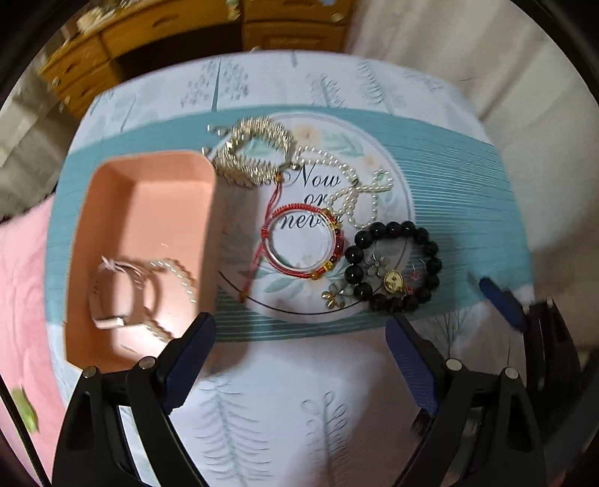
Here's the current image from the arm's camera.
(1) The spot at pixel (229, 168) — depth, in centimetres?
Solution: Approx. 18.6cm
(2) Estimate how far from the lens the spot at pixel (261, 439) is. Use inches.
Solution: Approx. 5.8in
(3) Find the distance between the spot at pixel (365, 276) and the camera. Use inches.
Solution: Approx. 7.2in
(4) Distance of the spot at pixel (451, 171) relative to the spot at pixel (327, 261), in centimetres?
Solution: Approx. 19.6cm
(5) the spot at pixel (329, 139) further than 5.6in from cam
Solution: Yes
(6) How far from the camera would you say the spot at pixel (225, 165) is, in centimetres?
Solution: Approx. 18.6cm
